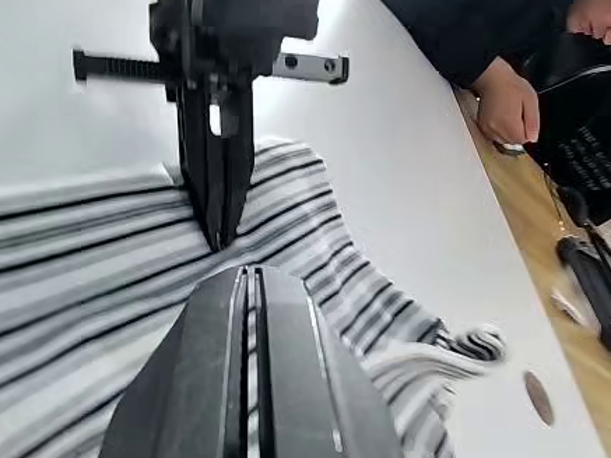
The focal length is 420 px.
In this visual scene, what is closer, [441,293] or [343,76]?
[343,76]

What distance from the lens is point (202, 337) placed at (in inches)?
2.67

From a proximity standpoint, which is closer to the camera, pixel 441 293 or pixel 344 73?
pixel 344 73

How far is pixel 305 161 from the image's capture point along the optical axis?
0.965 ft

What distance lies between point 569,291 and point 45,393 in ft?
2.081

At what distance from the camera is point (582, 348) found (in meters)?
0.512

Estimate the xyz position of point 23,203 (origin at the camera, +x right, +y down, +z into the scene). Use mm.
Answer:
(-108, -10, 153)

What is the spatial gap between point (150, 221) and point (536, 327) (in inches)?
16.15

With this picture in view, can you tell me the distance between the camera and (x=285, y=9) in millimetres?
165

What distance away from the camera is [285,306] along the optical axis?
76 millimetres

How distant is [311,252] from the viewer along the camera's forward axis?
25.3 centimetres

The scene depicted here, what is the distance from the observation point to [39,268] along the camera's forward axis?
0.144 m

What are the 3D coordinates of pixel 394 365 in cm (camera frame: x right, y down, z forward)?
(5.1, 7.9, 24.9)

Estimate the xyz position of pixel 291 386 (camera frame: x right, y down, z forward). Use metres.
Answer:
(-0.002, 0.023, 0.061)

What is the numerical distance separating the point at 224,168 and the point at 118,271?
0.073 meters

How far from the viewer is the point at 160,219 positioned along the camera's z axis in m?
0.192

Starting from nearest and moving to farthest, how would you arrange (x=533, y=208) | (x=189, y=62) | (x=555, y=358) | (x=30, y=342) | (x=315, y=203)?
(x=30, y=342) < (x=189, y=62) < (x=315, y=203) < (x=555, y=358) < (x=533, y=208)

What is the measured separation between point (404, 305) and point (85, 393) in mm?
206

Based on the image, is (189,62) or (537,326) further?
(537,326)

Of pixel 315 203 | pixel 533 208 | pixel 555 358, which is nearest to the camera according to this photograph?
pixel 315 203

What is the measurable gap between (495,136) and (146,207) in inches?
26.91

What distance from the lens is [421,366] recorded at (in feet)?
0.870

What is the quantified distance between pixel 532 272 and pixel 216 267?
45.1 cm
